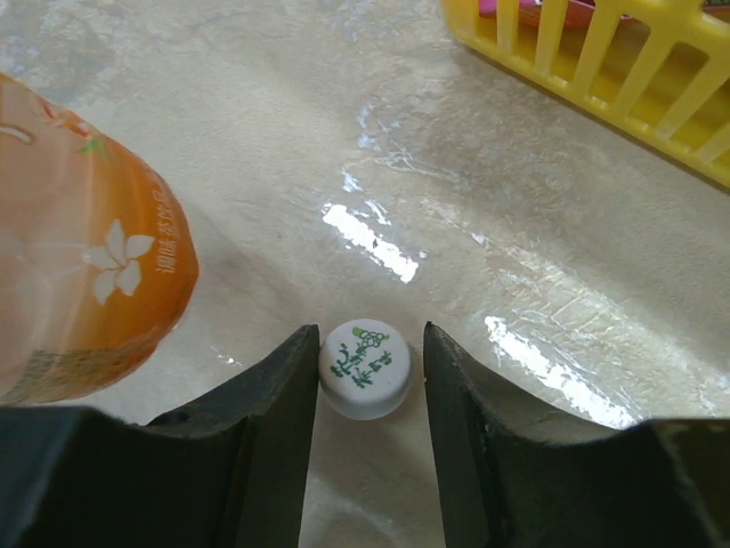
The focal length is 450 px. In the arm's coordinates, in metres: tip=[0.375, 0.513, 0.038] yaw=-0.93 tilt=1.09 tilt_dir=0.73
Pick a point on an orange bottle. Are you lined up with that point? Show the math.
Orange bottle: pixel (99, 263)
Spot straight below the gripper: (369, 335)
Offset right in the picture ≈ -0.041 m
Offset up in the picture ≈ 0.008 m
Picture right, in the arm's axes = (cos(yaw), sin(yaw)) = (cos(-0.93), sin(-0.93)) = (0.598, -0.802)
Picture up, in the arm's axes = (-sin(yaw), cos(yaw)) = (0.802, 0.598)
Move = offset right × picture right + offset up × picture up = -0.041 × (0.598, -0.802) + 0.008 × (0.802, 0.598) = (-0.018, 0.038) m
Goal = tip + move = (0.375, 0.513) + (-0.018, 0.038) = (0.357, 0.551) m
Length of the move = √((-0.018)² + 0.038²) = 0.042 m
Lined up (within 0.02 m)? 0.042 ≥ 0.02, so no
